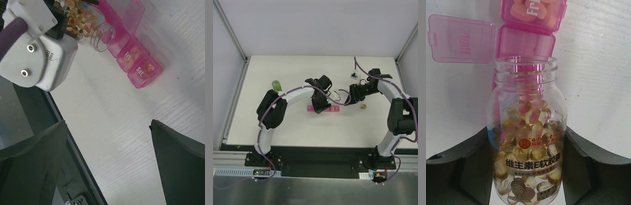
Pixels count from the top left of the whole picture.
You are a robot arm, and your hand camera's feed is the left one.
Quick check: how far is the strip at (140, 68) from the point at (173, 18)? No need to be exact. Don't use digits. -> Seven centimetres.
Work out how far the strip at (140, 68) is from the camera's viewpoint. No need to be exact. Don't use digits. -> Twenty-one centimetres.
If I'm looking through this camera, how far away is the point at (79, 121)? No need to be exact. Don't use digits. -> Thirty-five centimetres.
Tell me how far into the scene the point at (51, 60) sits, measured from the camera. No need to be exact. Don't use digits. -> Eleven centimetres.
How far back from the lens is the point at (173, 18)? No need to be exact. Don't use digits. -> Twenty centimetres.
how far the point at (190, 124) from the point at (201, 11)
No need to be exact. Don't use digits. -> Thirteen centimetres.
